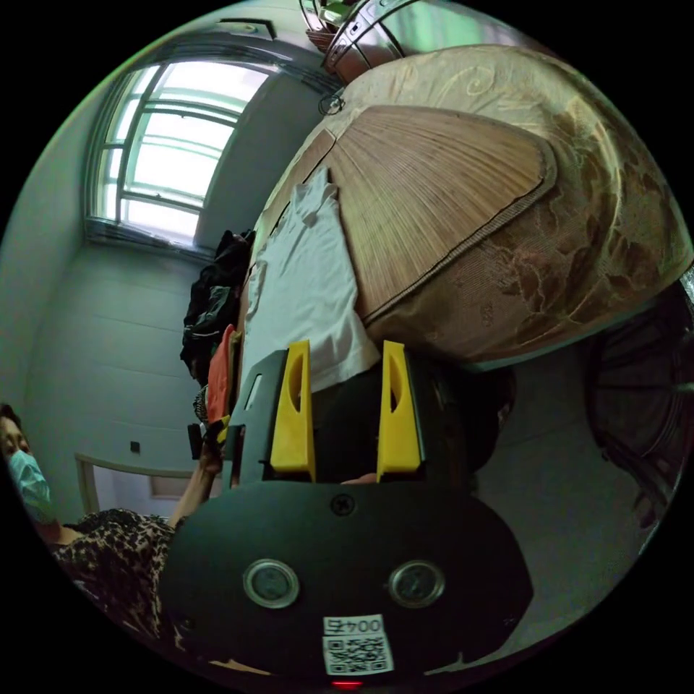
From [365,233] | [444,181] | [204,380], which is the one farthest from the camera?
[204,380]

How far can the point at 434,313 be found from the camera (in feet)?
0.566

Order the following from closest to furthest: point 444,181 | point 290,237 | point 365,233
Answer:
1. point 444,181
2. point 365,233
3. point 290,237

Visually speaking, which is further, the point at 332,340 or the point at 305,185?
the point at 305,185

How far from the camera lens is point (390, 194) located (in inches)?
8.51

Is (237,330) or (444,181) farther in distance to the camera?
(237,330)

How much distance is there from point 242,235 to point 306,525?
70.19 inches

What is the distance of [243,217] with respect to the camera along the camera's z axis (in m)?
1.937

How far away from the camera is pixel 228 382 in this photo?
0.766 m

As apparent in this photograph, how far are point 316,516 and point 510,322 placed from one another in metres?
0.210

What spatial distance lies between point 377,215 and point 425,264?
13.2cm

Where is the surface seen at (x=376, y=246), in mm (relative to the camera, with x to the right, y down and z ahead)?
(33, -129, 223)

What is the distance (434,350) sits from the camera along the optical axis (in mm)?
214

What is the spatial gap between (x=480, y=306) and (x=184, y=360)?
1688 mm

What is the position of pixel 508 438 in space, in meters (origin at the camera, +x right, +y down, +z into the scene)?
(0.509, 0.272, 0.486)

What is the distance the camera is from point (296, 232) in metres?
0.494

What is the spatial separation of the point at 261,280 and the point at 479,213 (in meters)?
0.732

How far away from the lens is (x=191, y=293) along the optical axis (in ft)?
3.811

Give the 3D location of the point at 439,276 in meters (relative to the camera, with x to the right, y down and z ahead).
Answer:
(0.076, -0.064, 0.152)

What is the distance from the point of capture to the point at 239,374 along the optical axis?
2.475ft

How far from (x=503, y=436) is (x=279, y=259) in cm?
90.2

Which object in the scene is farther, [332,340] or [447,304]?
[332,340]

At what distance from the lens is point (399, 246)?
19.1 centimetres
